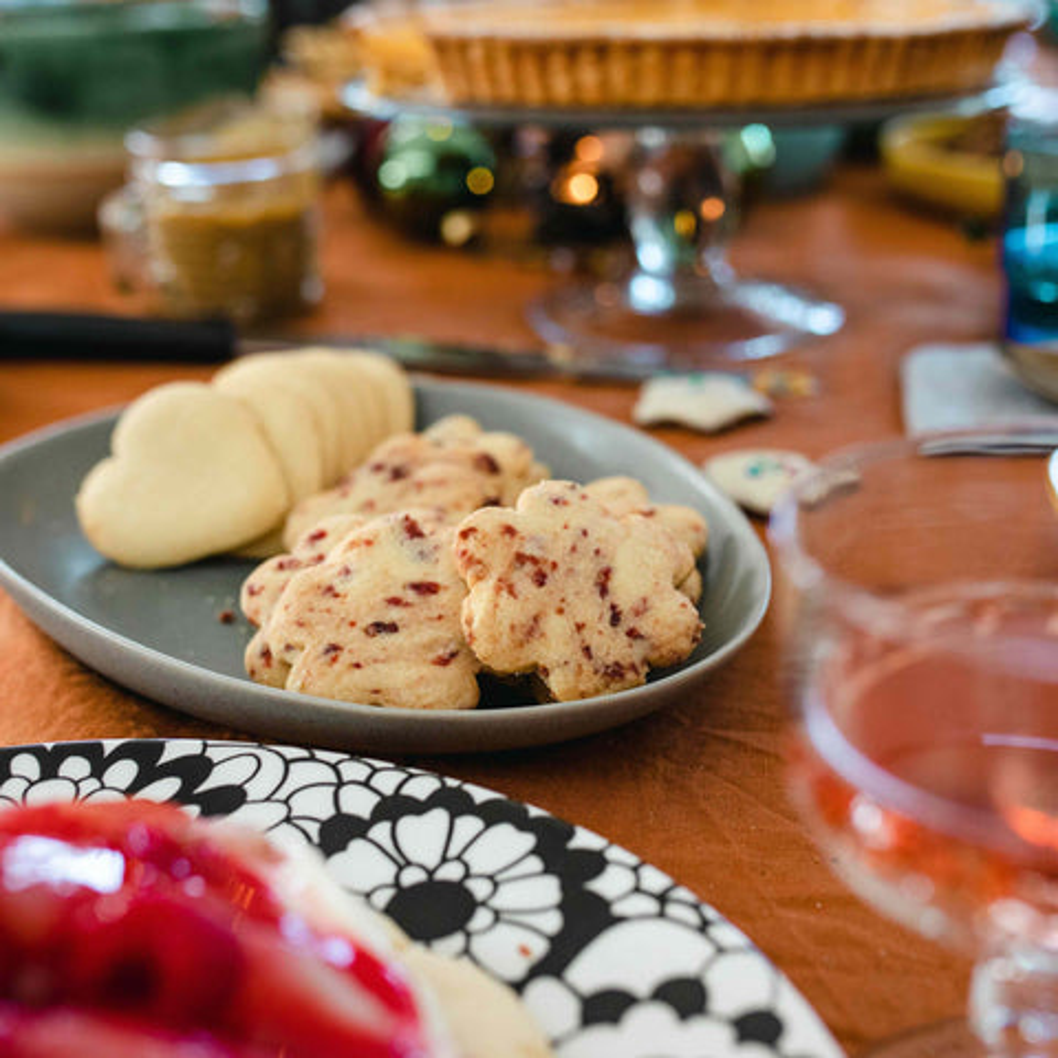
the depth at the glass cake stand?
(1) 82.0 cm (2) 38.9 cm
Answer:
(1) 82.0 cm
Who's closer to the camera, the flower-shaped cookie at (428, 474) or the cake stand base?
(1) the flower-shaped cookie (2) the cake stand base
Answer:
(1) the flower-shaped cookie
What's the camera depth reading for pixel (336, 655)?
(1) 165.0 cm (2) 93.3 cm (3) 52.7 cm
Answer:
(3) 52.7 cm
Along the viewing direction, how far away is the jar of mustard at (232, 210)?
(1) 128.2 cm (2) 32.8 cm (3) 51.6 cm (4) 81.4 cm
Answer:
(4) 81.4 cm
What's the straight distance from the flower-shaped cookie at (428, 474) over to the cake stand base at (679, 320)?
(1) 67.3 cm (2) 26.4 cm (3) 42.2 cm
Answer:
(2) 26.4 cm
